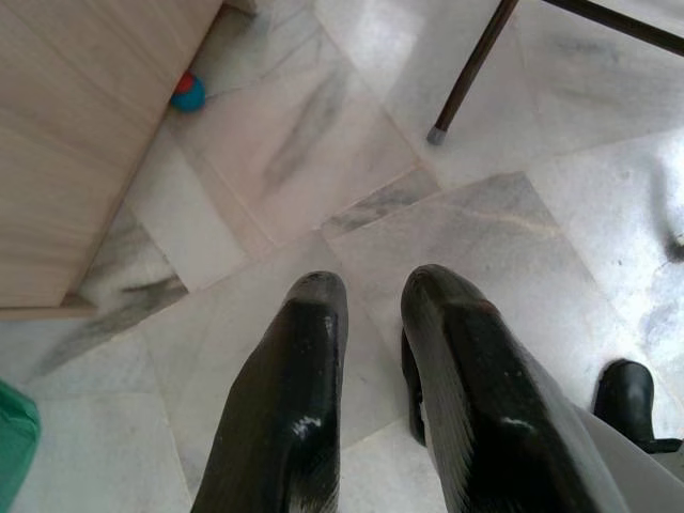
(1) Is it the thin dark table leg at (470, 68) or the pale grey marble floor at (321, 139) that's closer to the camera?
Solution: The thin dark table leg
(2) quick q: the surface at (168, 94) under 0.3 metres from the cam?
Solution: No
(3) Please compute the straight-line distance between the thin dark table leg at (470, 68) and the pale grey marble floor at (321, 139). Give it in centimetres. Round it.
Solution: 25 centimetres
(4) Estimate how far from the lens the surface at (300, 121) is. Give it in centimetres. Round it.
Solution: 73 centimetres
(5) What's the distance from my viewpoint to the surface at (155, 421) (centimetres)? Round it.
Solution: 70 centimetres
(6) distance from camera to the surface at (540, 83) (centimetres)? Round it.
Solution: 70 centimetres
